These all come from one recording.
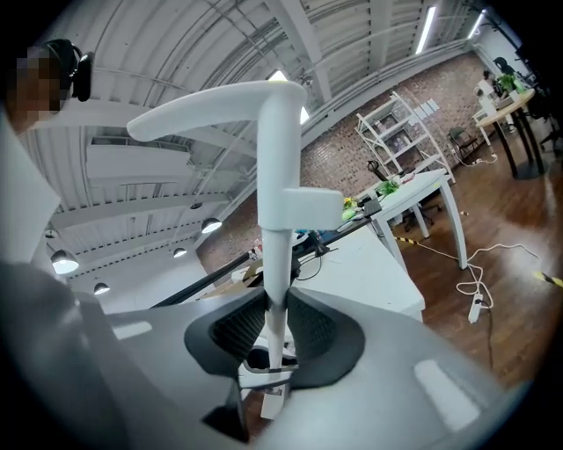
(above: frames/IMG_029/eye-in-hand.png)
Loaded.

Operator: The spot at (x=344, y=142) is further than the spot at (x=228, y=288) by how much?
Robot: 2.1 m
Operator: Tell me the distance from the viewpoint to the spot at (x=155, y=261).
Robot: 4.3 m
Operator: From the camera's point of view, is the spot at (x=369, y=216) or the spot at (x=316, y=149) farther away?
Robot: the spot at (x=316, y=149)
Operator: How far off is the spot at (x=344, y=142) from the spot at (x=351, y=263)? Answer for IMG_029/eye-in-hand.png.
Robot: 3.2 m
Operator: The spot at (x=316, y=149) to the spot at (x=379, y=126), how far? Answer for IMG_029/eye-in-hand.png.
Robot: 1.4 m
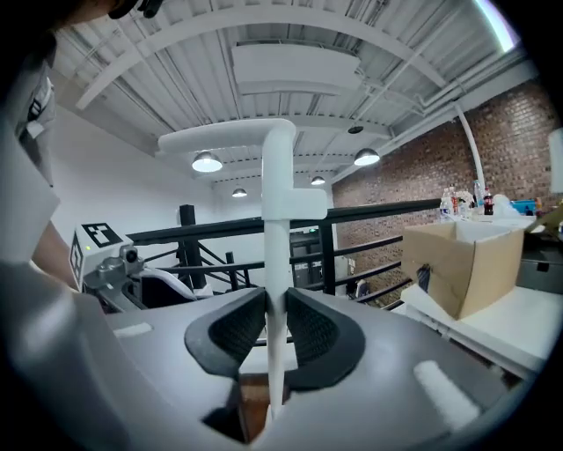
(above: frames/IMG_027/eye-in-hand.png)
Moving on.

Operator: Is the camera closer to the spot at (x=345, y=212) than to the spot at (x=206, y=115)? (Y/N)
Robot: Y
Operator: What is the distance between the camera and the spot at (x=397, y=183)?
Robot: 2.7 m
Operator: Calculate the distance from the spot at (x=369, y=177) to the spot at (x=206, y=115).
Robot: 4.7 m
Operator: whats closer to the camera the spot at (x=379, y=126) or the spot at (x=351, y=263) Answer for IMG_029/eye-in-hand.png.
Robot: the spot at (x=351, y=263)
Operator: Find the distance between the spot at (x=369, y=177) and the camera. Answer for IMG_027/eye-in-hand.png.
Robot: 3.7 m
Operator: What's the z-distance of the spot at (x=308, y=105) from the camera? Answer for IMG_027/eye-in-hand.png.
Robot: 2.0 m
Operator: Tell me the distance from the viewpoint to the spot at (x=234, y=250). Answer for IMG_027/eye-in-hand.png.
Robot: 5.7 m
